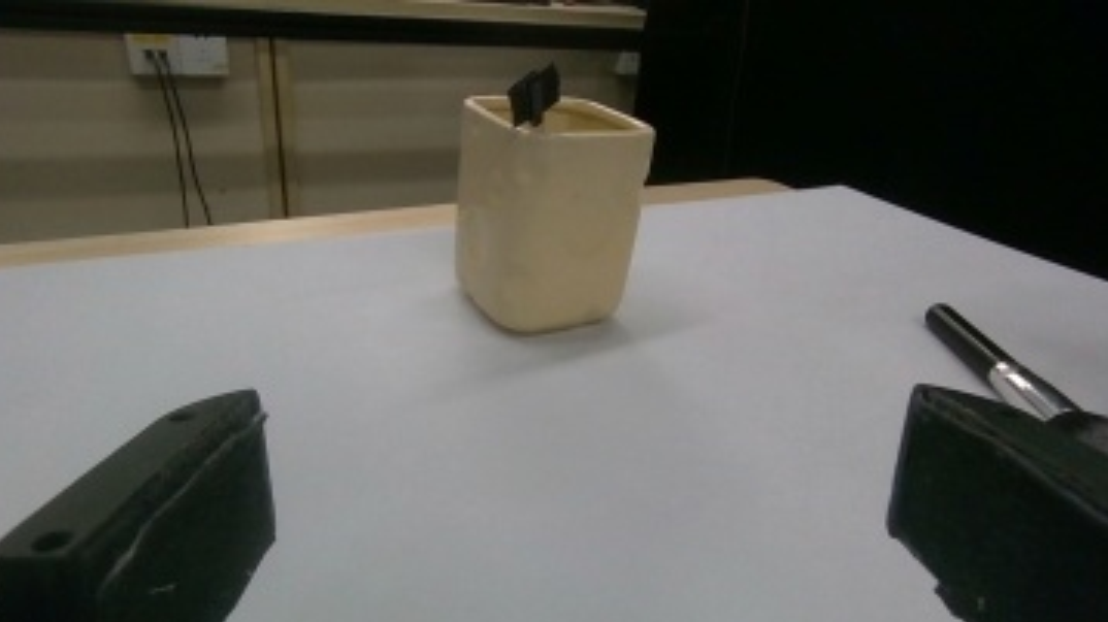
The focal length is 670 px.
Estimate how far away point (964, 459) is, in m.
0.08
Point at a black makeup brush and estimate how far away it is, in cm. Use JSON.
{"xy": [1022, 382], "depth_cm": 34.2}
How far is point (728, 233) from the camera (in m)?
0.54
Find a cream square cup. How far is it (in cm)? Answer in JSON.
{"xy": [552, 211], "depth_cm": 32.3}
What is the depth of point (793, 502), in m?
0.27
